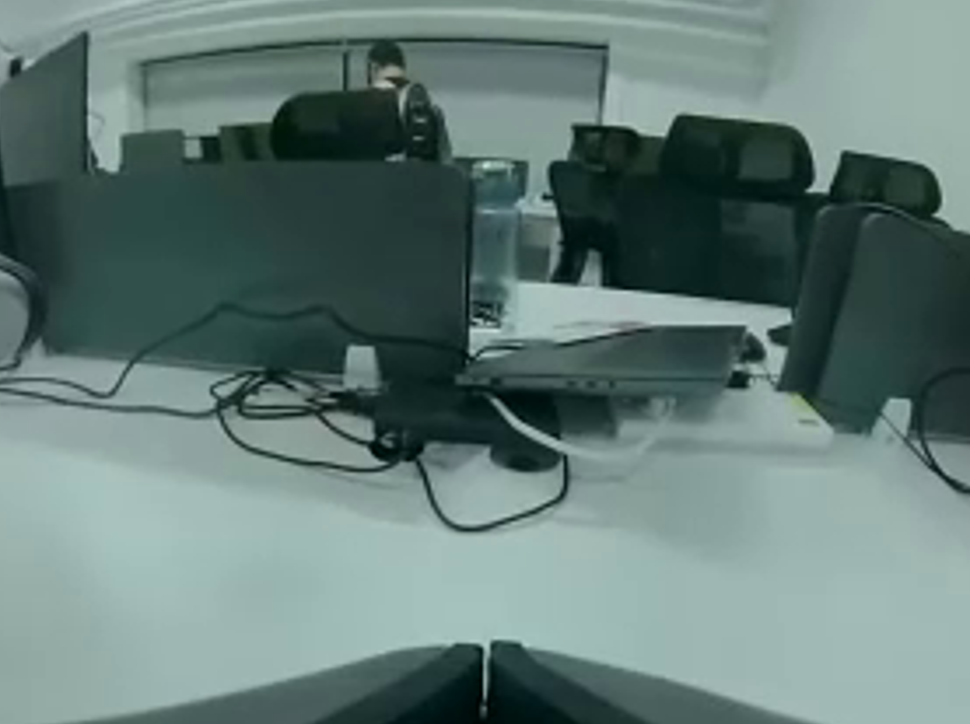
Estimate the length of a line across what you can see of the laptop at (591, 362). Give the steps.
Physical span ≈ 25.8 cm
Edges: (474, 362), (737, 362)
Apparent span = 737 − 474 = 263 px
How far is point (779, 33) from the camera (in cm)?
268.6
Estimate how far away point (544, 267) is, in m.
3.271
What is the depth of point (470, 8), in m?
2.854
